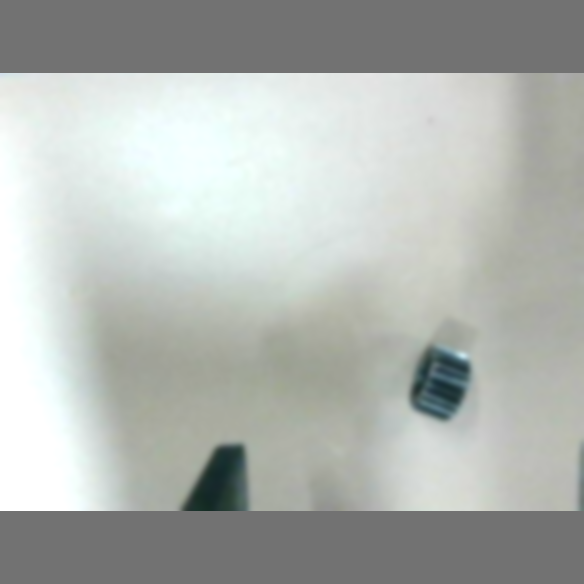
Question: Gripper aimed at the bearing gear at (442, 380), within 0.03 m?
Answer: yes

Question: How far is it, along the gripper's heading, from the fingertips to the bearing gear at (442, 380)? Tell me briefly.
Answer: Approximately 0.022 m.

